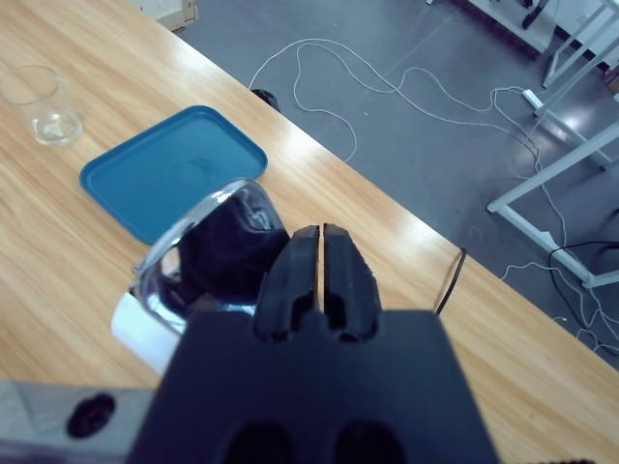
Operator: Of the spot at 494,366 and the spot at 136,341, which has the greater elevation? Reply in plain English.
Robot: The spot at 136,341 is higher.
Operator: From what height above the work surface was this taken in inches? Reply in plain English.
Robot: It's 15.8 inches up.
